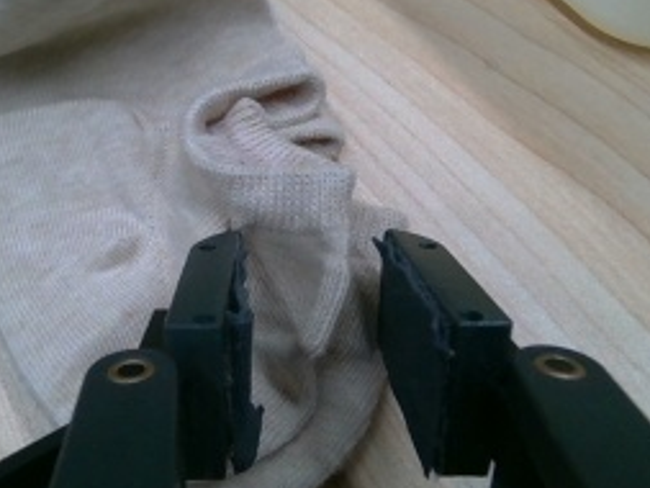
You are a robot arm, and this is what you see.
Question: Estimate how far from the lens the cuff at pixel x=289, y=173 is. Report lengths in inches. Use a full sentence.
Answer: The cuff at pixel x=289, y=173 lies at roughly 3 in from the camera.

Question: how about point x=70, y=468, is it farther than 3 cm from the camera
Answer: yes

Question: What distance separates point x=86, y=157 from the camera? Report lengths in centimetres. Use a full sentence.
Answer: From the viewpoint of this photo, point x=86, y=157 is 11 cm away.

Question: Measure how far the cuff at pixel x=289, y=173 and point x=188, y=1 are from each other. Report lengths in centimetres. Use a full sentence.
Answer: The real-world distance between the cuff at pixel x=289, y=173 and point x=188, y=1 is approximately 6 cm.

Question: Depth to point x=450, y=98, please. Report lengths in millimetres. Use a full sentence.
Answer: Point x=450, y=98 is at a depth of 146 mm.

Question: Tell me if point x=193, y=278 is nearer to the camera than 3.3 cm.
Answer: no

